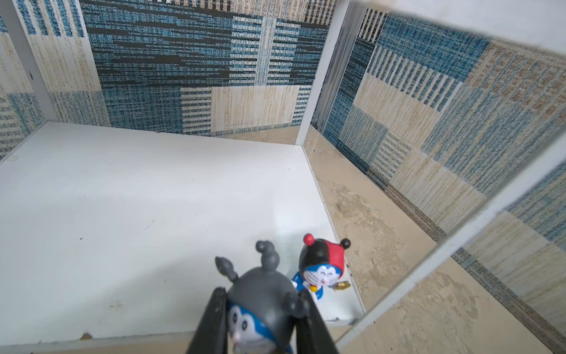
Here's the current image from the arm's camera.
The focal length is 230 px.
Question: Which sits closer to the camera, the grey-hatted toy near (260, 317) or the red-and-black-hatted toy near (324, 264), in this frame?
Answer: grey-hatted toy

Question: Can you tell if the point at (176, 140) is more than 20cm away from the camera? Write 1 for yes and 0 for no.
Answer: 1

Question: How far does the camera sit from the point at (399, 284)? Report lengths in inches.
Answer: 5

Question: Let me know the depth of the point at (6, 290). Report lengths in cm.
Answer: 13

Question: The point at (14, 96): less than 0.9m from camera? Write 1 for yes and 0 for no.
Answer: 1

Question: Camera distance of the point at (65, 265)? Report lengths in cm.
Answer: 14

